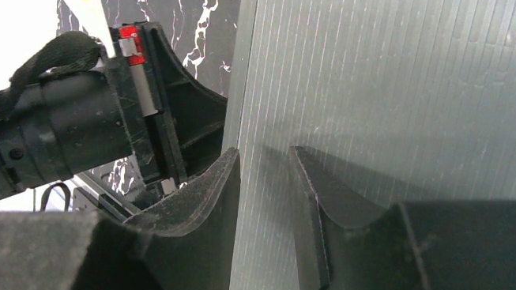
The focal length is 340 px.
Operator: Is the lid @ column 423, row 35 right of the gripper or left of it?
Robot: Right.
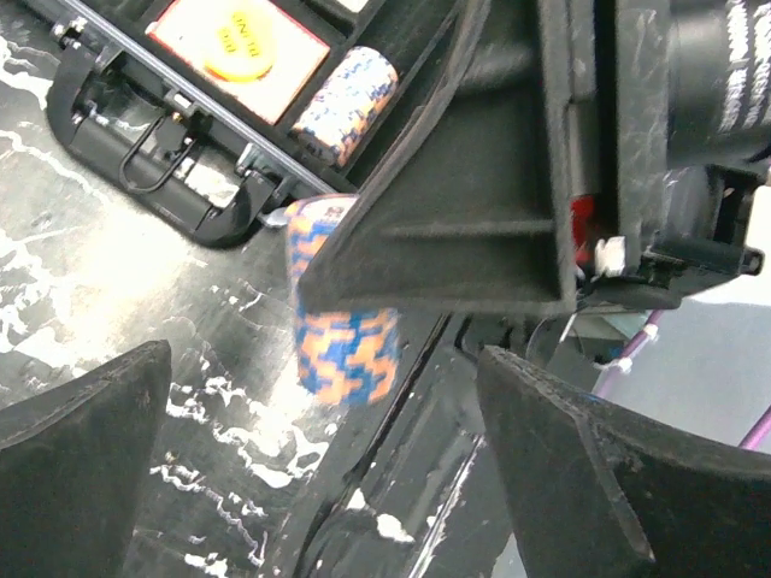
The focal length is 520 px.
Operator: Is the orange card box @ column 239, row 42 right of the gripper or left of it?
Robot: Left.
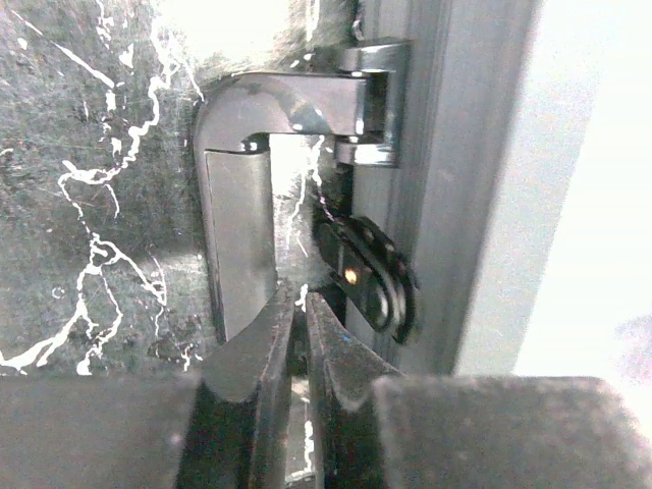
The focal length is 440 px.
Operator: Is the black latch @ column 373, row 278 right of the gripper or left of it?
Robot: Right.
